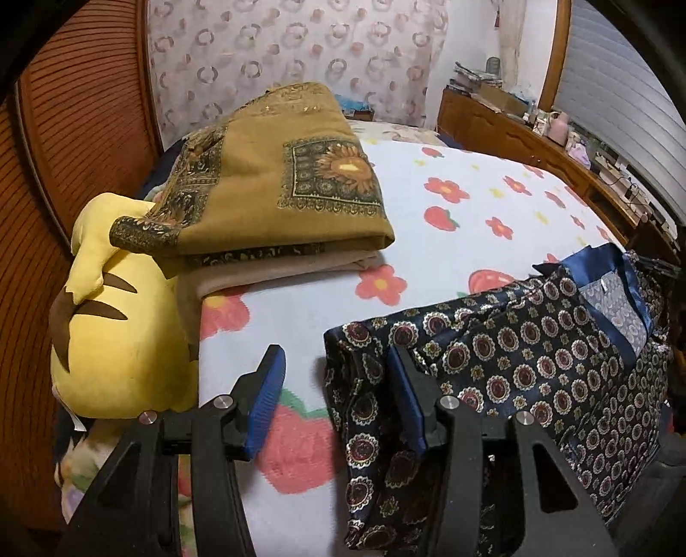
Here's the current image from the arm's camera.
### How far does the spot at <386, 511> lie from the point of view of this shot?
roughly 7.5 centimetres

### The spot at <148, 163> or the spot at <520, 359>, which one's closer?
the spot at <520, 359>

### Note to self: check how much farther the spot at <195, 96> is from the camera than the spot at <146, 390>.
roughly 102.6 centimetres

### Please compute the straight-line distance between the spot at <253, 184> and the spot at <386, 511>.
roughly 19.3 centimetres

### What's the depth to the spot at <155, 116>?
roughly 70.8 centimetres

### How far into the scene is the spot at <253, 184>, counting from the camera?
roughly 16.0 centimetres

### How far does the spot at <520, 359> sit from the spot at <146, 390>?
roughly 34.2 centimetres

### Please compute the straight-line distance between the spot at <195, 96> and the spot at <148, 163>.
roughly 100.3 centimetres

